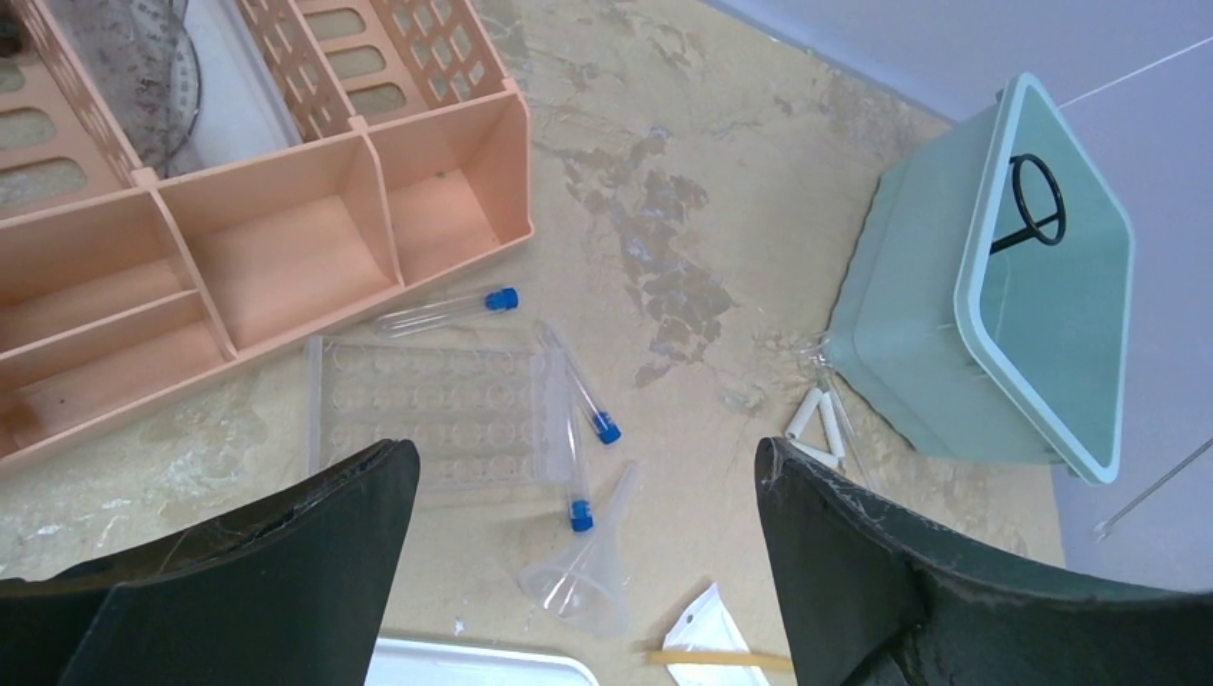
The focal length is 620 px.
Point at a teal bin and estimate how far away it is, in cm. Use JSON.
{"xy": [979, 336], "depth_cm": 39.0}
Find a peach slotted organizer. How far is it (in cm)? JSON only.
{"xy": [422, 157], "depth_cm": 32.3}
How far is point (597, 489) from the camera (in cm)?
38.5
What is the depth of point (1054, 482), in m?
0.70
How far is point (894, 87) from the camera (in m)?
0.68
